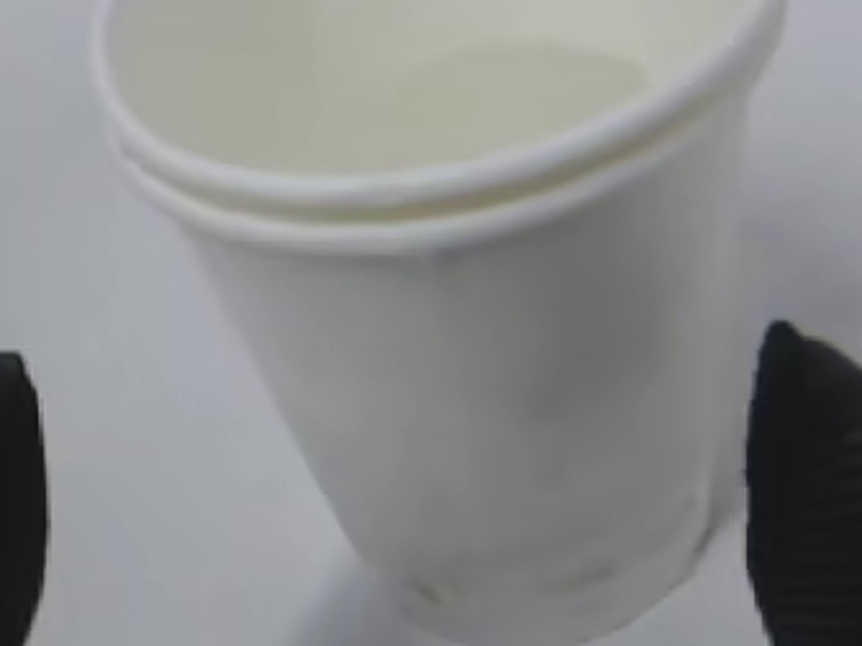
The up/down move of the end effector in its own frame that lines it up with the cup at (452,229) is 1.6 cm up.
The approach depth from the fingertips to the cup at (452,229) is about 0.8 cm.
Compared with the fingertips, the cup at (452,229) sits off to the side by 0.6 cm to the right.
